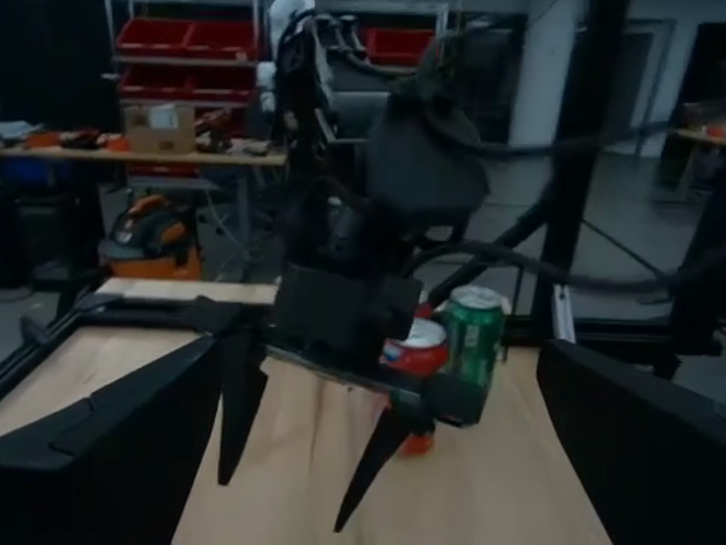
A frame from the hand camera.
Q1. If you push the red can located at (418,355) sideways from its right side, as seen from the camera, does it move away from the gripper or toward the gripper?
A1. Toward the gripper

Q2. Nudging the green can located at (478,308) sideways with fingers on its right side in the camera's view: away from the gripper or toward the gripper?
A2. Toward the gripper

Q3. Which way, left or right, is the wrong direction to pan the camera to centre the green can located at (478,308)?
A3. Left

